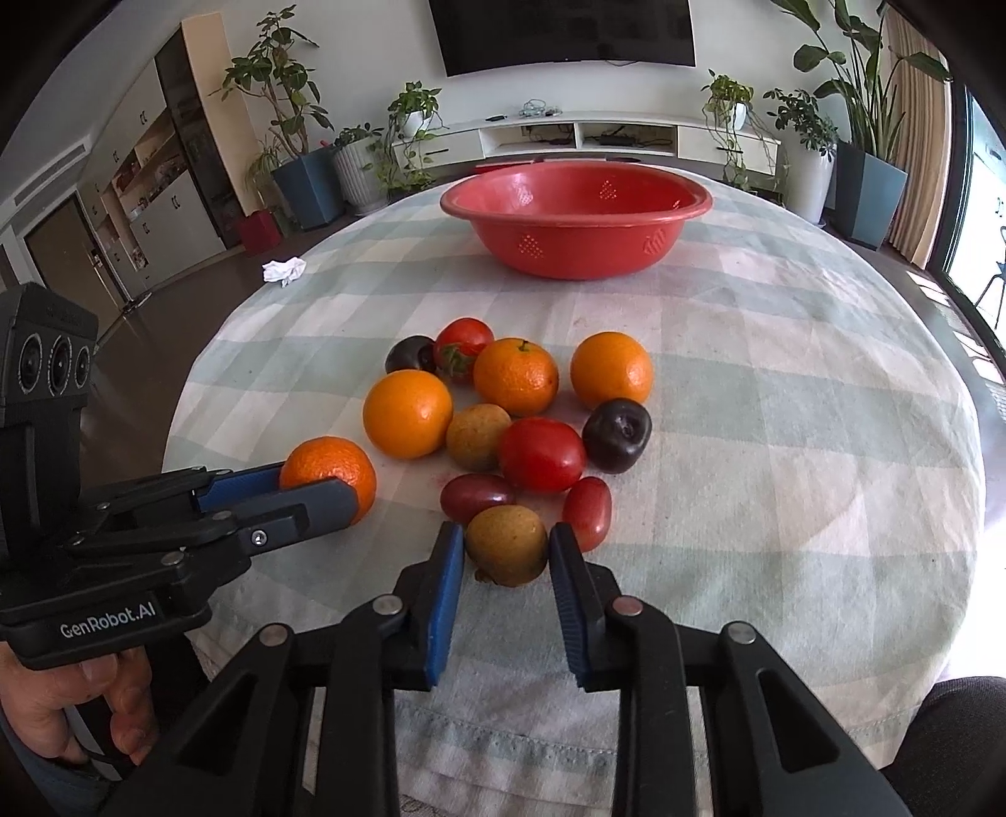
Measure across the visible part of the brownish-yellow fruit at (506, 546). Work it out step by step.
Actual size ≈ 2.6 cm
Endpoints: (506, 505), (506, 586)
Size in pixels = 586 - 505 = 81 px
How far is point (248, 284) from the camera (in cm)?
180.1
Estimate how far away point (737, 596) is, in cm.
10.8
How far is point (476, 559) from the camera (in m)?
0.12
